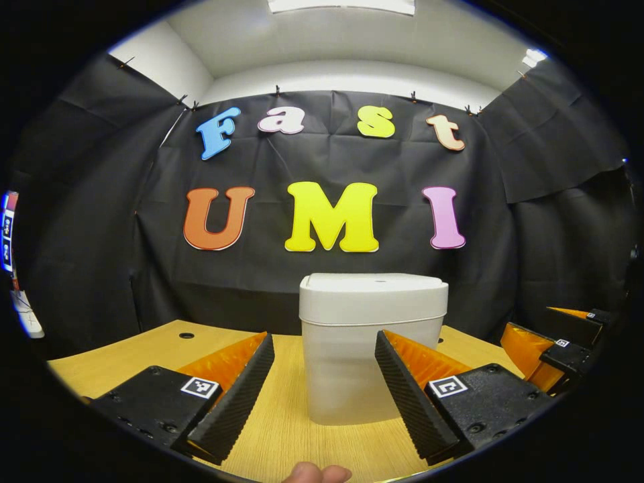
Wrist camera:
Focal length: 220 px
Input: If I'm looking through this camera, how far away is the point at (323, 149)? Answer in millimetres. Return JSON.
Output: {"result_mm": 811}
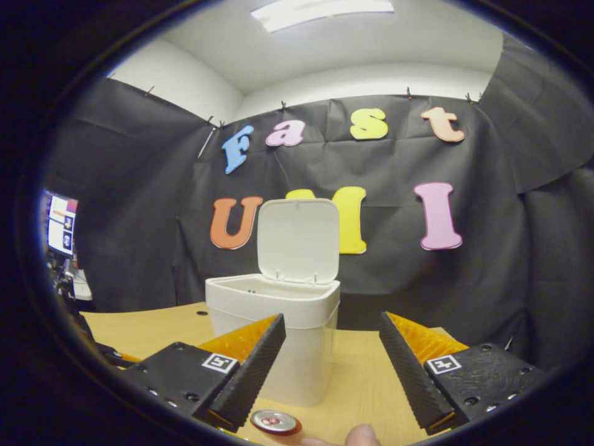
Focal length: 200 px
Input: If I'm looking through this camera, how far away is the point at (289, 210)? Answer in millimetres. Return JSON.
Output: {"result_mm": 442}
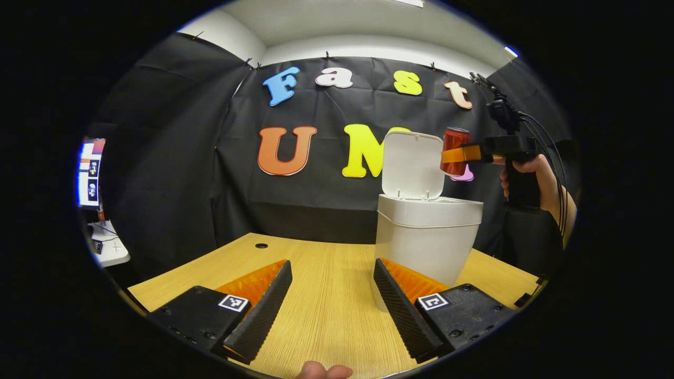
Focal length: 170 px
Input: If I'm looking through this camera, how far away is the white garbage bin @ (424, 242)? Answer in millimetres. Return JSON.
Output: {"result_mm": 224}
